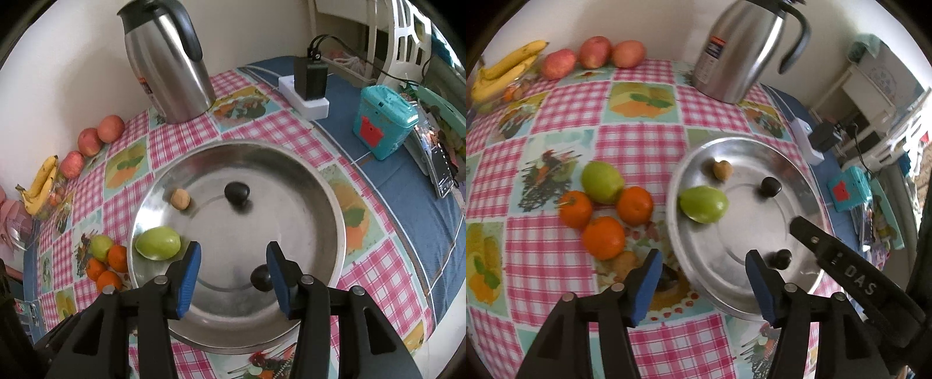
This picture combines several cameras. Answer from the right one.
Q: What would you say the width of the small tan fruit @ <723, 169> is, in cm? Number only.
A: 2.7
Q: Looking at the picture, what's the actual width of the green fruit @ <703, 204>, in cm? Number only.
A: 4.9
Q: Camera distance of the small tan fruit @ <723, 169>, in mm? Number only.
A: 217
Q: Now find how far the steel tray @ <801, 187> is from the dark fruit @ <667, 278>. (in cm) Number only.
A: 23.7
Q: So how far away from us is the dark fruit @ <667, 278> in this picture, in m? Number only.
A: 0.152
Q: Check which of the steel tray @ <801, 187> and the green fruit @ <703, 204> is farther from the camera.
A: steel tray
